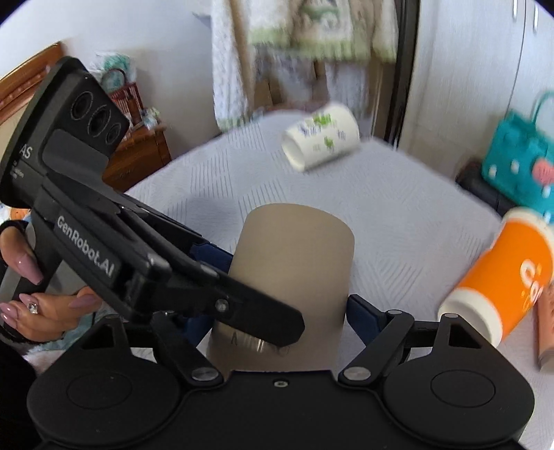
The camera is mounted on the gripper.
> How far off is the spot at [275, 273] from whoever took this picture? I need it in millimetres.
111 mm
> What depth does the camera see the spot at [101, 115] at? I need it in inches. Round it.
5 in
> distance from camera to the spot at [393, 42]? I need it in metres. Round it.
0.58 m
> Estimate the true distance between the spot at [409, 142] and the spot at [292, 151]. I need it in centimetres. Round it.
76 cm
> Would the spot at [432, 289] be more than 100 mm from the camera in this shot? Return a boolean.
true
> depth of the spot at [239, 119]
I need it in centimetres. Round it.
87 cm
